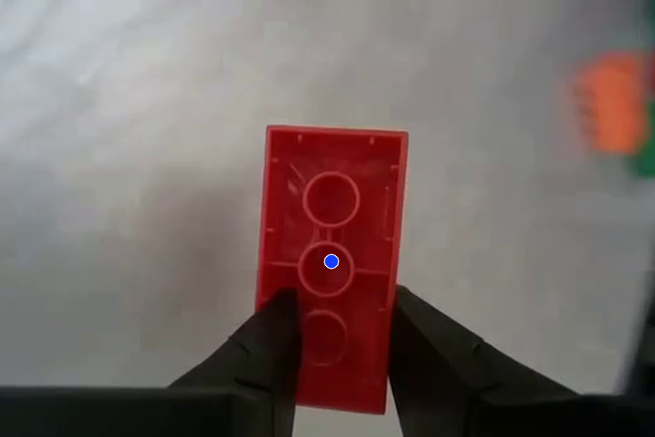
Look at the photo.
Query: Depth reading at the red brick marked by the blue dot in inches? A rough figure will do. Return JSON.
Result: {"result_in": 4}
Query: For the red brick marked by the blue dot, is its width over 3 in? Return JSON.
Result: {"result": false}
